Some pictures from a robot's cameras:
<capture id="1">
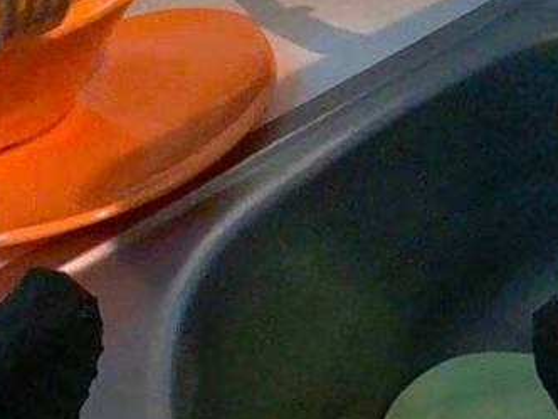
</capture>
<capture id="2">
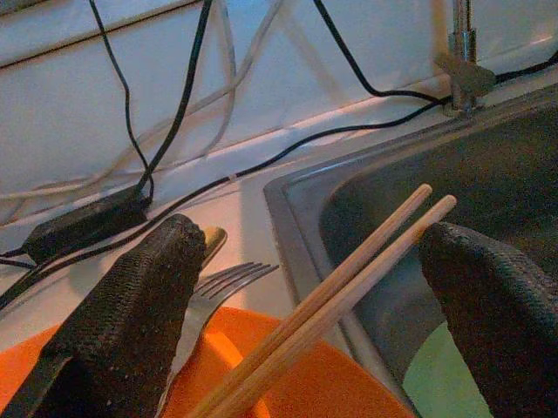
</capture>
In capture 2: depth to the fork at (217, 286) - 16.1 cm.
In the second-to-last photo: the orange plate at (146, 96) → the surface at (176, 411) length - 17.7 cm.
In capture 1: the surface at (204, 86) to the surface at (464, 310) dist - 18.9 cm.
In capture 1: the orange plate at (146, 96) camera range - 31.7 cm.
